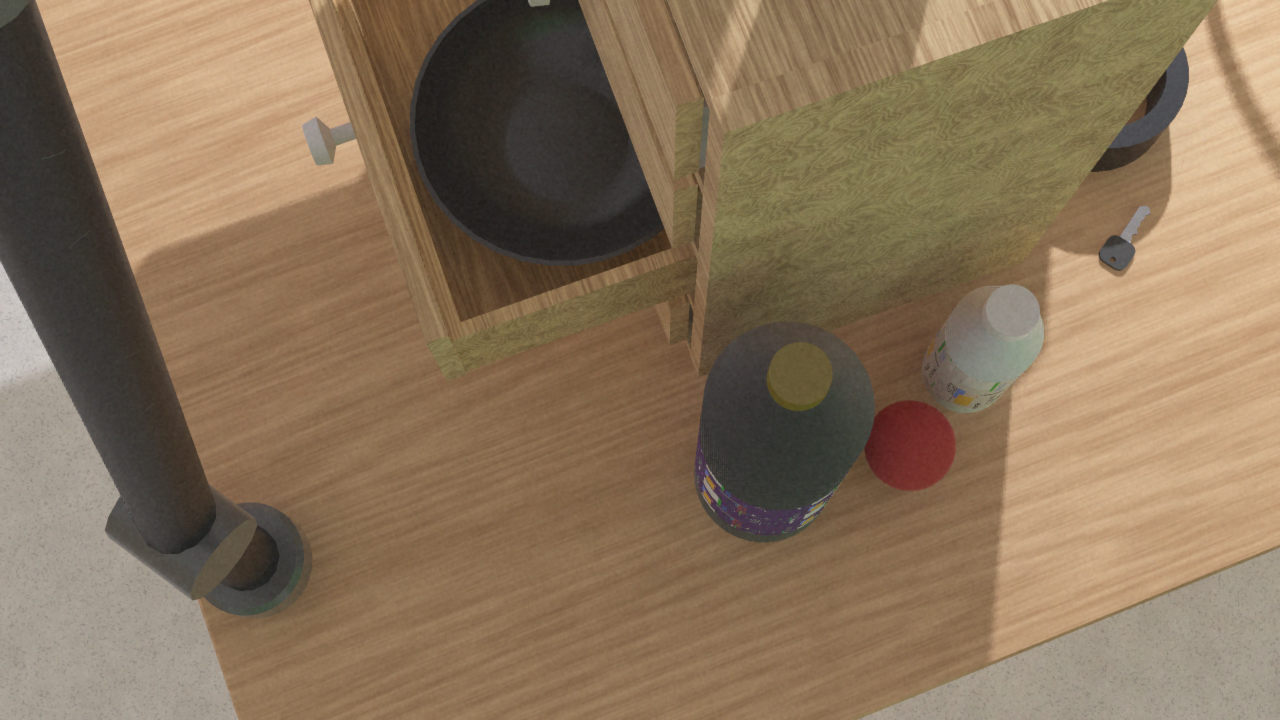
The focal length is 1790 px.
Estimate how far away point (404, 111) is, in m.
1.058
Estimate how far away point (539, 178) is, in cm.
104.4
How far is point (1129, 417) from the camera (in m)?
1.147
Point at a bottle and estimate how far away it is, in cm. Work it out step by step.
Pixel: (780, 429)
Edge pixels: (706, 383), (844, 475)
Size in the image = √((844 − 706)² + (475 − 383)²) = 166 px
Actual size ≈ 8.4 cm
Distance = focal length × actual size ÷ size in the image = 1790 × 8.4 ÷ 166 = 90.6 cm
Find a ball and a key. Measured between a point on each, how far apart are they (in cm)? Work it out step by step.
Ball: pixel (910, 445), depth ≈ 108.8 cm
Key: pixel (1123, 243), depth ≈ 116.8 cm
Difference in the image plane ≈ 19.8 cm
Depth difference = 116.8 − 108.8 = 8.0 cm
Total distance = √(difference in the image plane² + depth difference²) = √(19.8² + 8.0²) = 21.4 cm
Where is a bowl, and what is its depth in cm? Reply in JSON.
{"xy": [529, 137], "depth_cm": 104.9}
